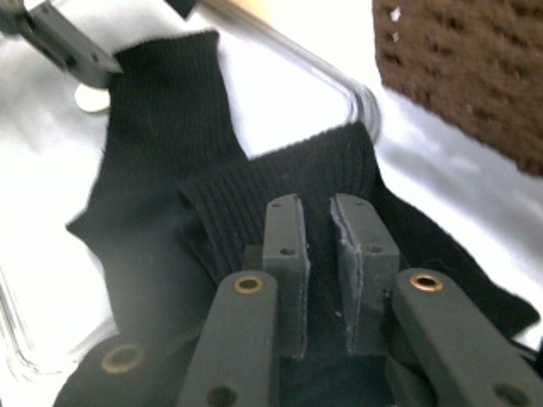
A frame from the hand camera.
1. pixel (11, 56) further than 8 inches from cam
Yep.
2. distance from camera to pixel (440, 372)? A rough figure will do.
Somewhere near 5 centimetres.
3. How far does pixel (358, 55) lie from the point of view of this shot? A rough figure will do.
I'd say 20 centimetres.
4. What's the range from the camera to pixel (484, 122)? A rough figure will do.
15 centimetres, roughly.
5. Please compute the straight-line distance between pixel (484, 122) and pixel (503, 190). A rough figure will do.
I'd say 3 centimetres.
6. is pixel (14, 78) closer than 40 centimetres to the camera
Yep.
